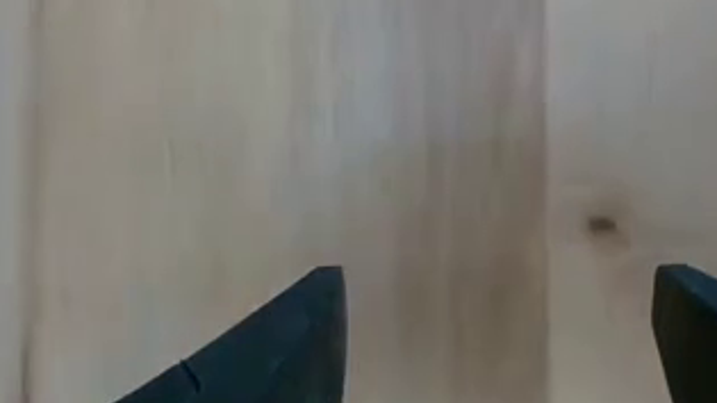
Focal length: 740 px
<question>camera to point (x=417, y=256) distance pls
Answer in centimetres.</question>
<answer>12.9 centimetres or so.</answer>
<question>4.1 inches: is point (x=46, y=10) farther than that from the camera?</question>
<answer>yes</answer>
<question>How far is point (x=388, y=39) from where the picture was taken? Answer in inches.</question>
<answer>The camera is 5.0 inches from point (x=388, y=39).</answer>
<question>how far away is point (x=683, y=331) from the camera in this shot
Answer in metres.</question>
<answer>Roughly 0.092 metres.</answer>
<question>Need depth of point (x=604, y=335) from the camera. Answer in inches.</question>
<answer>I'd say 4.9 inches.</answer>
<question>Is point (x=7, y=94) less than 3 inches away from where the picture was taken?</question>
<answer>no</answer>
